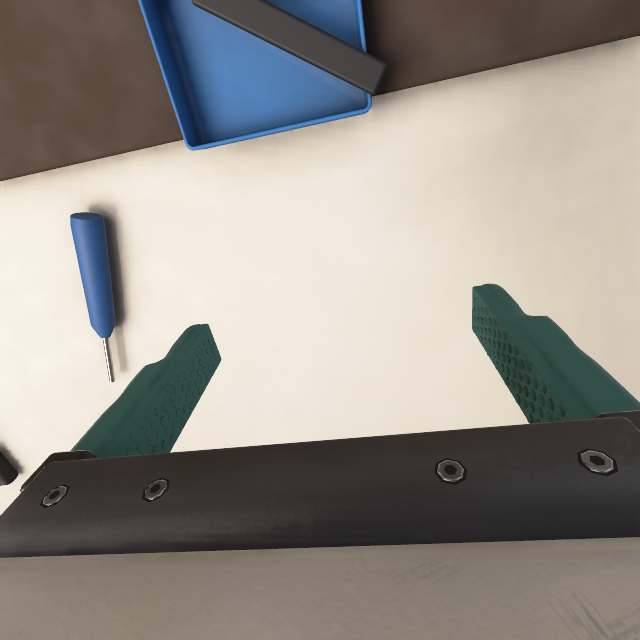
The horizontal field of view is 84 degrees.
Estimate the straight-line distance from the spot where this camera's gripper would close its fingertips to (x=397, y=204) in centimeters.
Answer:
18.6

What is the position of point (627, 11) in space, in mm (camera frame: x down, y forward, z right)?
(-188, 216, 187)

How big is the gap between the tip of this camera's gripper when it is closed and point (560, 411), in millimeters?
88

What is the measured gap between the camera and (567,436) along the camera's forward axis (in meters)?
0.06

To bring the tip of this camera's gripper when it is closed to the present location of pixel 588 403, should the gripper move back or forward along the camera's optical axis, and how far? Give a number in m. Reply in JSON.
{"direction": "back", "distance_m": 0.076}

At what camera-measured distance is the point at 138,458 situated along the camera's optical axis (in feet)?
0.23

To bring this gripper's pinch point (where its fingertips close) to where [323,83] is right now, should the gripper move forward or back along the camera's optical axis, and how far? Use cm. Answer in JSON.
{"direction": "forward", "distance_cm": 9.0}

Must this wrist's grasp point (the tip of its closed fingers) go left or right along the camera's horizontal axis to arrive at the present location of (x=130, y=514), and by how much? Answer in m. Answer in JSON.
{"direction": "left", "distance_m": 0.039}

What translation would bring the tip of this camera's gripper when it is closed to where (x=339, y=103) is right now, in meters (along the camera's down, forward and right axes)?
(-0.154, 0.095, 0.007)

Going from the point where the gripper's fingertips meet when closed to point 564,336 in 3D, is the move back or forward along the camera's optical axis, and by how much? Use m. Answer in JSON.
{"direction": "back", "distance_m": 0.053}

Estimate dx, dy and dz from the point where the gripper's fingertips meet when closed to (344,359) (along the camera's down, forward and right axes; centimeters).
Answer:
(4.0, 22.4, 1.9)

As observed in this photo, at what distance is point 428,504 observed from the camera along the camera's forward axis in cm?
5.1

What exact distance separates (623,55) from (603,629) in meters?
0.34

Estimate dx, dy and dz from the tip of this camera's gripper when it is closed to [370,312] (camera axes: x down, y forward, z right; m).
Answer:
(-0.010, 0.196, 0.043)

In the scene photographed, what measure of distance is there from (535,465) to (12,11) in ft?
1.25

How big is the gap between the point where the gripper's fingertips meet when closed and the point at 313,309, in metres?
0.20

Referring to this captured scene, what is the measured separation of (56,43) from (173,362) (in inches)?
10.68

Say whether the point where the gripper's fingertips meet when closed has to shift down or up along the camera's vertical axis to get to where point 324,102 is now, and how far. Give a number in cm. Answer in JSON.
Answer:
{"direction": "up", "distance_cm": 15.5}

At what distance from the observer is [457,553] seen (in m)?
0.04

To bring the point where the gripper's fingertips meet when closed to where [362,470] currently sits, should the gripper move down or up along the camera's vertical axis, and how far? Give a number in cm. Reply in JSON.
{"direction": "down", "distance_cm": 2.2}
